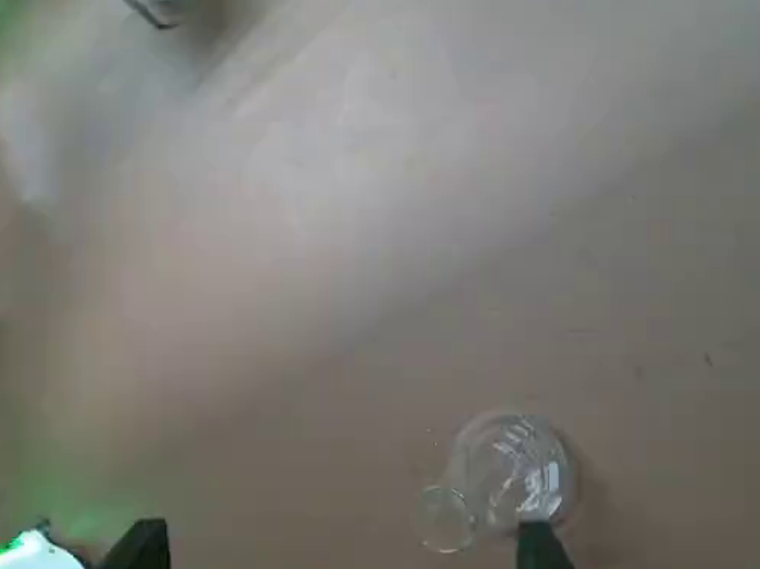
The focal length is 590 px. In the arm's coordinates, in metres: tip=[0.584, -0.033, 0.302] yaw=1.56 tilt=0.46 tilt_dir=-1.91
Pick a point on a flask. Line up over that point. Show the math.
Flask: pixel (508, 472)
Where the gripper would land: (548, 404)
Gap right in the image ~ -0.029 m
Gap up in the image ~ -0.051 m
Image right, in the arm's axes = (cos(yaw), sin(yaw)) = (cos(1.56), sin(1.56)) = (0.011, 1.000)
Image up, in the arm's axes = (-sin(yaw), cos(yaw)) = (-1.000, 0.011)
Move = gap right * image right + gap up * image up = -0.029 * (0.011, 1.000) + (-0.051) * (-1.000, 0.011) = (0.051, -0.030) m
Target = tip + move = (0.584, -0.033) + (0.051, -0.030) = (0.635, -0.063) m
Distance to move = sqrt(0.051**2 + (-0.030)**2) = 0.059 m
Lined up already (within 0.02 m)? 0.059 >= 0.02, so no
